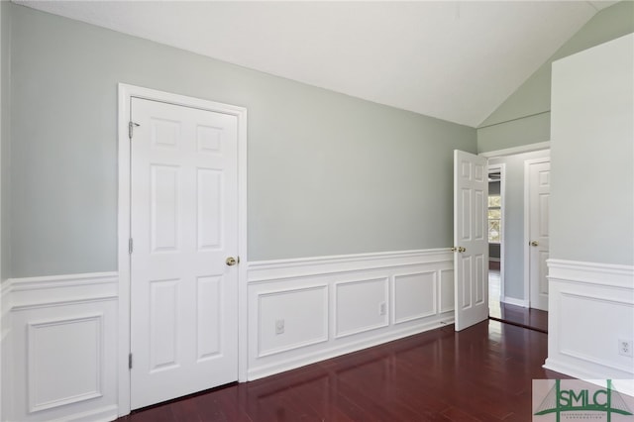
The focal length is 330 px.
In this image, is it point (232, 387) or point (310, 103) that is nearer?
point (232, 387)

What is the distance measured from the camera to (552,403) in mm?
2328

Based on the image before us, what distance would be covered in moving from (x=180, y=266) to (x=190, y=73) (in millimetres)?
1406

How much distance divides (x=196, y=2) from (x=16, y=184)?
60.6 inches

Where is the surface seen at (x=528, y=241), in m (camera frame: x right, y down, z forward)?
(3.05, 0.44, 4.77)

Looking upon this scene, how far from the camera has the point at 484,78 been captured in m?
3.59

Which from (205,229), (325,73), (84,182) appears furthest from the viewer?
(325,73)

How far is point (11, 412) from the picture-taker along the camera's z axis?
1.83 meters

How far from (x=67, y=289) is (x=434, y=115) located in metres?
3.81

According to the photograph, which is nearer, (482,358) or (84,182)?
(84,182)

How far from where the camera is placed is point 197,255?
7.98 feet

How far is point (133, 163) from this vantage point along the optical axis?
2199 millimetres

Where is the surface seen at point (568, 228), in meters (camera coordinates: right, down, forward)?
(2.09, 0.14, 2.76)

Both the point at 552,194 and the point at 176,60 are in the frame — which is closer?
the point at 176,60

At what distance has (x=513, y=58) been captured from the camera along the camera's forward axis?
11.2 feet

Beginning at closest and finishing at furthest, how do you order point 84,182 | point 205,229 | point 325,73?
point 84,182
point 205,229
point 325,73

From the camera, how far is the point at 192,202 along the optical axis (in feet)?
7.91

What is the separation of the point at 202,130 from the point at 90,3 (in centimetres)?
94

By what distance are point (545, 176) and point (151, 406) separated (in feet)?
17.3

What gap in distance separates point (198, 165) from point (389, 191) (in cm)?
198

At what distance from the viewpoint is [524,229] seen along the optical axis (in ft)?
15.8

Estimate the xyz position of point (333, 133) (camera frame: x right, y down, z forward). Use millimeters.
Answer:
(154, -732, 3113)

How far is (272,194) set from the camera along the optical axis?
276 centimetres
